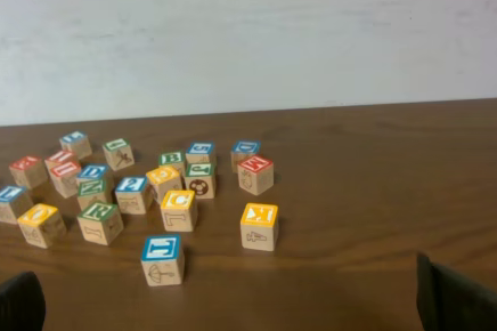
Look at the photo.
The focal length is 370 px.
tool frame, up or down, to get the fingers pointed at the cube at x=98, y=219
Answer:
In the gripper's frame, pointing straight at the cube at x=98, y=219 requires the gripper to move down.
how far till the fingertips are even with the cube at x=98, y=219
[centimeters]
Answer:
23.1 cm.
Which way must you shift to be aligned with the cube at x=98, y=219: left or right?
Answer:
left
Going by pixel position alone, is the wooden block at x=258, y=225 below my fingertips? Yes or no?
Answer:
No.
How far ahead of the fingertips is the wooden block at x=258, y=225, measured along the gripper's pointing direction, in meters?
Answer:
It's 0.207 m.
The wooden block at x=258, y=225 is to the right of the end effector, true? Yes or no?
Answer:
Yes.
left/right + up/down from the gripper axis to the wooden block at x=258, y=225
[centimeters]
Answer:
Move 3.0 cm to the right and 11.1 cm down.
